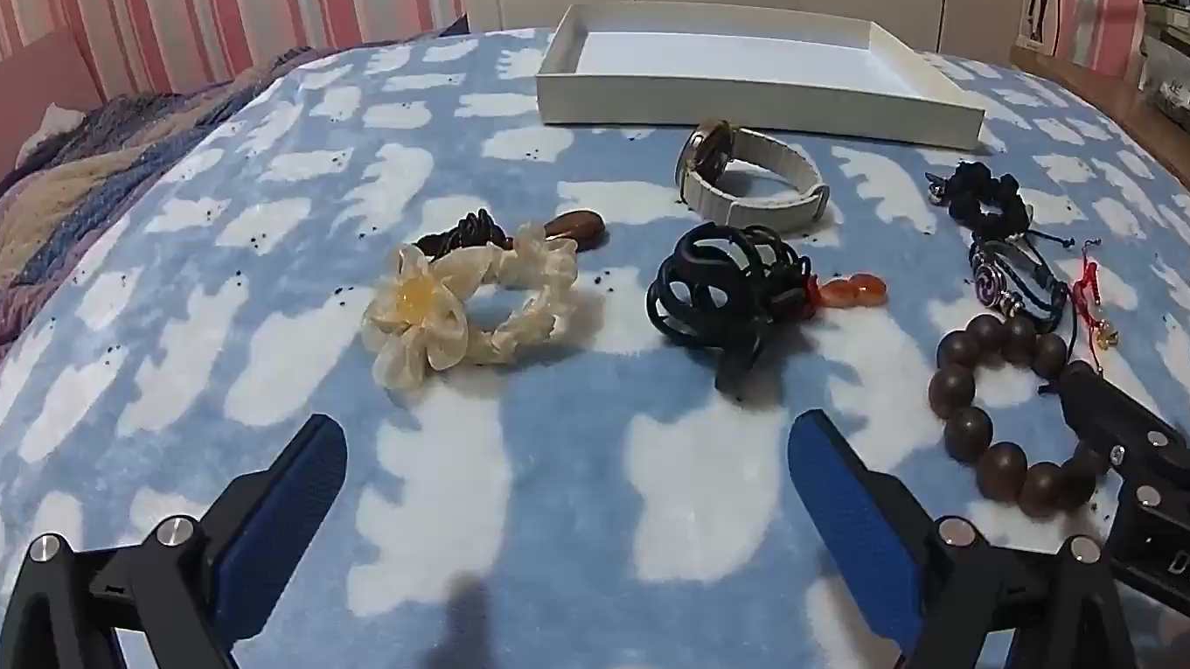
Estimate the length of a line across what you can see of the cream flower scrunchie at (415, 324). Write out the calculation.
True size: about 4.4 cm
Edges: (462, 249), (480, 363)
Size in pixels = sqrt((480 - 462)^2 + (363 - 249)^2) = 115 px
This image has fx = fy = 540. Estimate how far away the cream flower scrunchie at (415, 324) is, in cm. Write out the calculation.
Distance = focal length * true size / size in pixels = 540 * 4.4 / 115 = 20.7 cm
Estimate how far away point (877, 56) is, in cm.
46.7
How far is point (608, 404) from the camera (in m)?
0.181
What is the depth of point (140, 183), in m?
0.883
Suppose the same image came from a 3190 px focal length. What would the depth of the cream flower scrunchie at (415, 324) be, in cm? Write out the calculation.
Distance = focal length * true size / size in pixels = 3190 * 4.4 / 115 = 122.1 cm
